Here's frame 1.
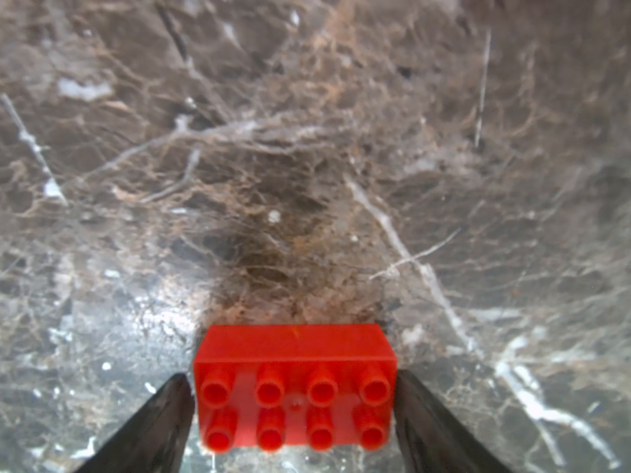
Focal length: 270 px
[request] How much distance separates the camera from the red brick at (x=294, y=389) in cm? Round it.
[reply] 8
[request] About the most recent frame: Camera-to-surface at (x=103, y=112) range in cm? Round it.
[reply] 8
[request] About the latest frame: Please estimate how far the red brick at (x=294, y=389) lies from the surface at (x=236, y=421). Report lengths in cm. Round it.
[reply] 2
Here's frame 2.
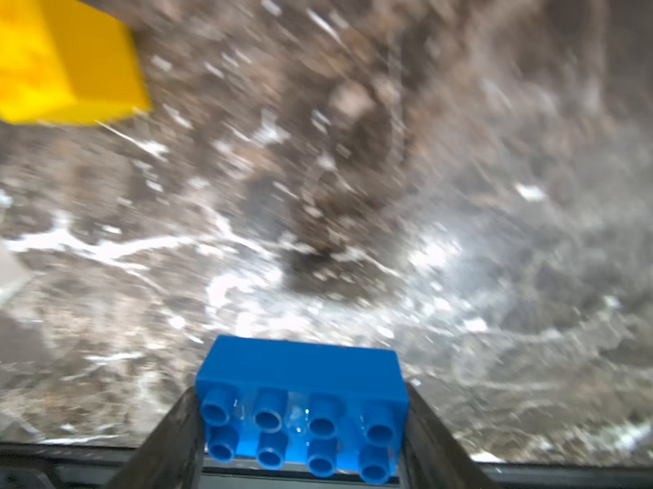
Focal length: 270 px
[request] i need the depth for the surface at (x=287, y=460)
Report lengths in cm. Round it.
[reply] 9
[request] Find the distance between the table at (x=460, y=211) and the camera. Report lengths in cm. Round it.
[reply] 12
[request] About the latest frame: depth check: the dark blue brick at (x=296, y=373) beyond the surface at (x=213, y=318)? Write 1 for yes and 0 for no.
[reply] 0
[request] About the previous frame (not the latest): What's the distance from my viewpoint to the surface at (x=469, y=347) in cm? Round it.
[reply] 11
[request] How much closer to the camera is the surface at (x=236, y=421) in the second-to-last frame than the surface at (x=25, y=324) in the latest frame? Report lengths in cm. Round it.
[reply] 9
